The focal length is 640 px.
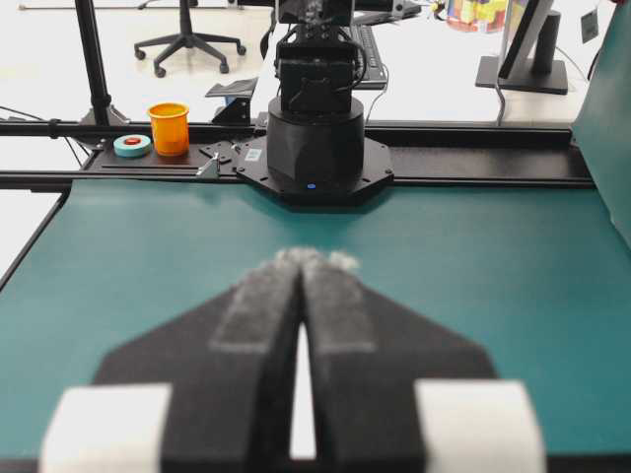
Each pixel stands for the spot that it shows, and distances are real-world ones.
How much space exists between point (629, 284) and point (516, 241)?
0.12 meters

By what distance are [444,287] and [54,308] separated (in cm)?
37.3

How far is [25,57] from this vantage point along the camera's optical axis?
323.2 centimetres

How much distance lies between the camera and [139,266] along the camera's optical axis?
654 mm

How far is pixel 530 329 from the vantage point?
58.5 centimetres

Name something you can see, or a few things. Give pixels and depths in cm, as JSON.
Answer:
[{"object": "orange cup", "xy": [170, 128], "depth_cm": 87.6}]

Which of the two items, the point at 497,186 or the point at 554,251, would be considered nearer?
the point at 554,251

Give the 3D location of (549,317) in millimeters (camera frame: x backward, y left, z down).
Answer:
(-599, -223, 67)

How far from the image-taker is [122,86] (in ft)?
10.59

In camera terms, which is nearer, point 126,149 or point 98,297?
point 98,297

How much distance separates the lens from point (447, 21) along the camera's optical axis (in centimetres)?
176.2

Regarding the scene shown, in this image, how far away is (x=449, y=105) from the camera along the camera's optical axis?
1.15 m

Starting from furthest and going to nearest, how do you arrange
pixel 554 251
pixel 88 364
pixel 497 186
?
1. pixel 497 186
2. pixel 554 251
3. pixel 88 364

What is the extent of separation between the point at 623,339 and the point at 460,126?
0.47 m

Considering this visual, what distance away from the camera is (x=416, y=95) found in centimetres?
120.5

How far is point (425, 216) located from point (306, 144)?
16.6 cm

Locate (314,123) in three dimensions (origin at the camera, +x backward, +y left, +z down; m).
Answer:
(-0.715, -0.003, -0.136)

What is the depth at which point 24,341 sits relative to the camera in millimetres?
553
